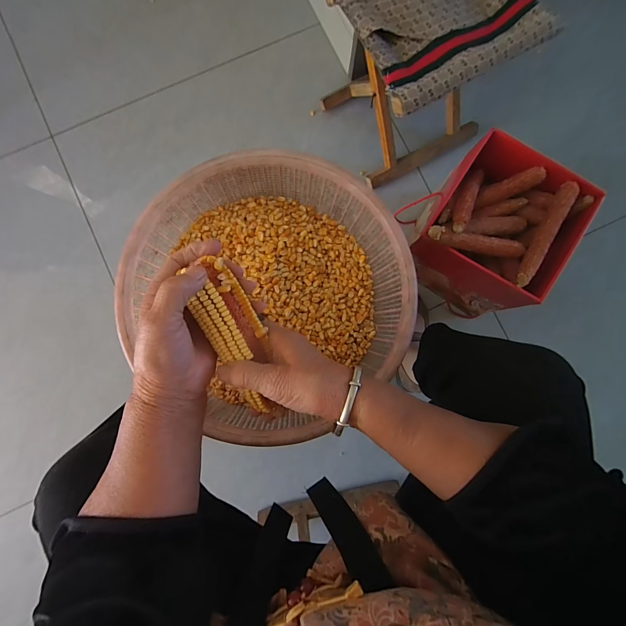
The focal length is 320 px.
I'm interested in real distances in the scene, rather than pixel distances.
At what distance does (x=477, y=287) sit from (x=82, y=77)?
1078 mm

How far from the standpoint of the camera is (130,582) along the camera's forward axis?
0.227m

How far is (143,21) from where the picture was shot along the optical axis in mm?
816

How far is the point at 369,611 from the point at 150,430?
19.6 centimetres

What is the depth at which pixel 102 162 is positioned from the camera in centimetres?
79.3

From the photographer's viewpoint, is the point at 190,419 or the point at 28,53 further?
the point at 28,53

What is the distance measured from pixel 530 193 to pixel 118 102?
97.3cm

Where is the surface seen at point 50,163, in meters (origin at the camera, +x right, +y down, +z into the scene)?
(-0.645, -0.367, 0.785)

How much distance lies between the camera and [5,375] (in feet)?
2.446

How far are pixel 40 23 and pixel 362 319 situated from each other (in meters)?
1.134

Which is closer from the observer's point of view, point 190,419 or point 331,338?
point 190,419

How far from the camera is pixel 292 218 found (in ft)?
1.553

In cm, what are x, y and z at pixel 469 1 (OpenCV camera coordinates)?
(27.4, -54.5, 55.8)

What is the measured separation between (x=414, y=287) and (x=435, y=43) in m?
0.448

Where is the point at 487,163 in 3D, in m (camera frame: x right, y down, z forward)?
(0.323, -0.277, 0.591)

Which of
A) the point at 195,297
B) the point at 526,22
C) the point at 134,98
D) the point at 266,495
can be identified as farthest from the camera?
the point at 134,98

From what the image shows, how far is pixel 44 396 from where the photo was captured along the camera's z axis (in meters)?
0.767

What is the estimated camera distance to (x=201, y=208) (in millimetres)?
454

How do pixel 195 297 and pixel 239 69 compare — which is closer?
pixel 195 297

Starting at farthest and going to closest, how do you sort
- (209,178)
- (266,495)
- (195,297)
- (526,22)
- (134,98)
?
(134,98) → (266,495) → (526,22) → (209,178) → (195,297)

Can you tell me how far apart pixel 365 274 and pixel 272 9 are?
2.675 ft

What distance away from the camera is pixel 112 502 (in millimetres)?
242

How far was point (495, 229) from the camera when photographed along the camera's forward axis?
56.8 cm
